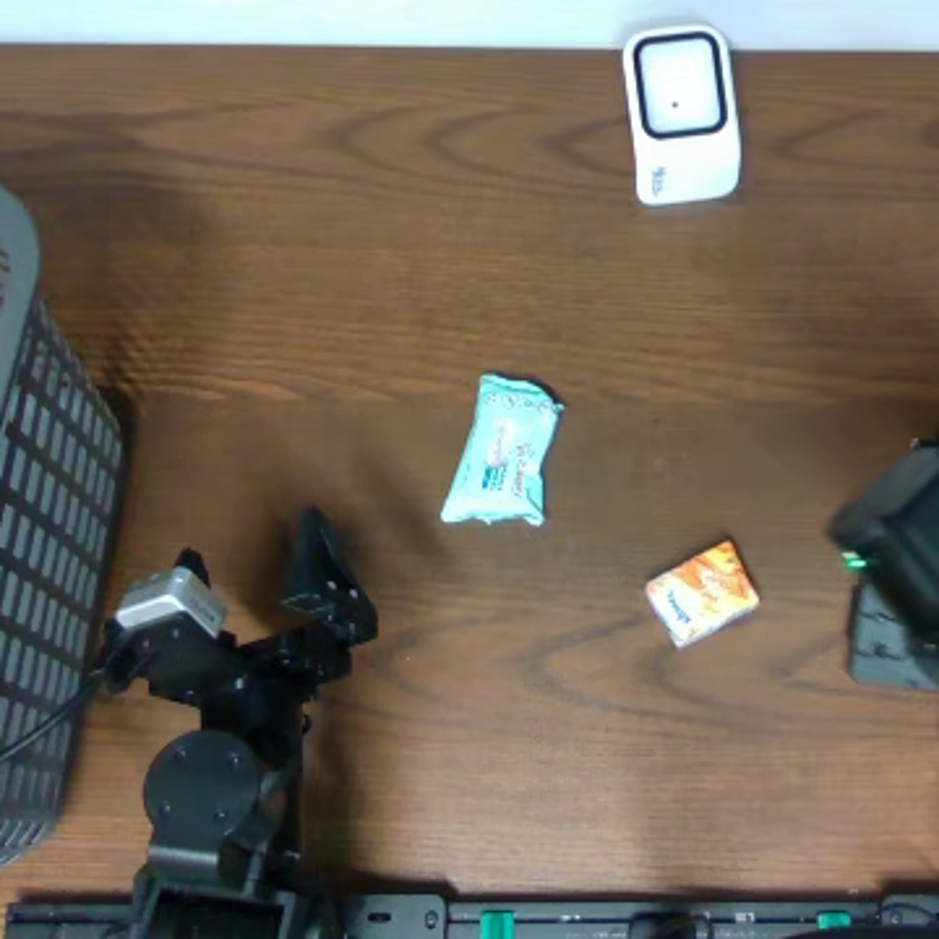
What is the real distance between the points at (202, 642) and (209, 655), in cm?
1.1
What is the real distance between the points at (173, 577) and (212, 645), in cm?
7.5
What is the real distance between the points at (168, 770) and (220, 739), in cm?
2.8
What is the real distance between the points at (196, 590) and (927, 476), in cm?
49.2
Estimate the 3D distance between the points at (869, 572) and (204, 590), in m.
0.463
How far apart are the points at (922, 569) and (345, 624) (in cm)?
36.6
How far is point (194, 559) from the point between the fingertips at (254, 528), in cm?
4.8
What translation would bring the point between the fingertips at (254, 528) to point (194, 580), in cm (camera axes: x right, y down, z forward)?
-4.1, 3.4, 0.9
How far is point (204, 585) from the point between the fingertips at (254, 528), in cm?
5.4
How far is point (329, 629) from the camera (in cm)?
70.2
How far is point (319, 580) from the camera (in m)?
0.681
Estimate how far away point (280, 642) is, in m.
0.676
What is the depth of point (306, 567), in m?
0.690
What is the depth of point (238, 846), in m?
0.598
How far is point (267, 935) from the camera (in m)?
0.624
